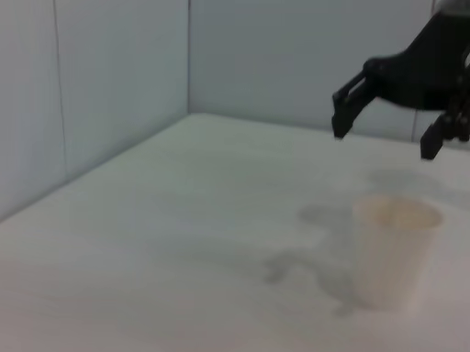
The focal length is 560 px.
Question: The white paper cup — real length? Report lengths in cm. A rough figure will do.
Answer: close to 10 cm

